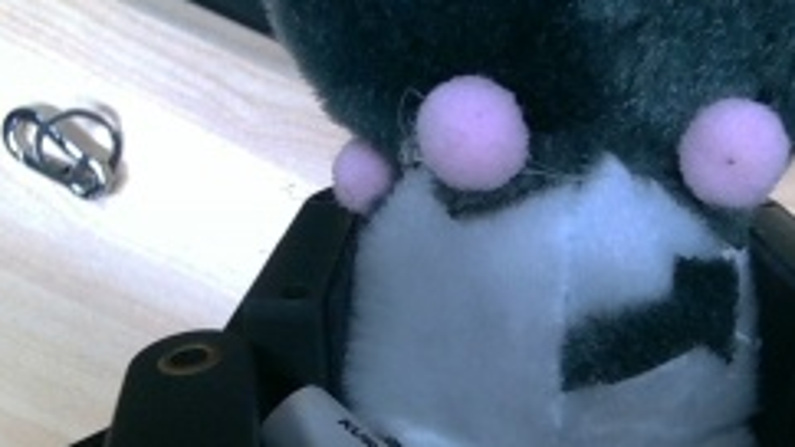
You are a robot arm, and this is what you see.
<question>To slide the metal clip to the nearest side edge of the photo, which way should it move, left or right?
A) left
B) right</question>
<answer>A) left</answer>
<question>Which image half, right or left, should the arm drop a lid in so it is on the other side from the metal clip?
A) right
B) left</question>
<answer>A) right</answer>
